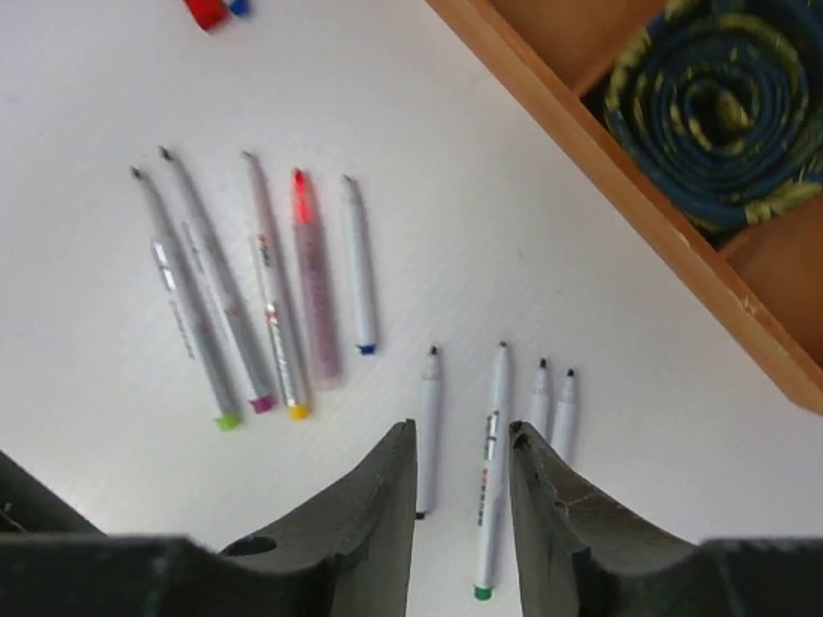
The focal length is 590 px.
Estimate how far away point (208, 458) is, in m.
0.30
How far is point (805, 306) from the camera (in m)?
0.27
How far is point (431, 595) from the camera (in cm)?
30.5
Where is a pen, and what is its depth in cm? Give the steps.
Pixel: (270, 275)
Edge pixels: (247, 151), (298, 420)
Size in pixels = √((298 - 247)² + (420 - 151)²) = 274 px
True size ≈ 13.0 cm
Depth = focal length × true size / size in pixels = 590 × 13.0 / 274 = 28.0 cm
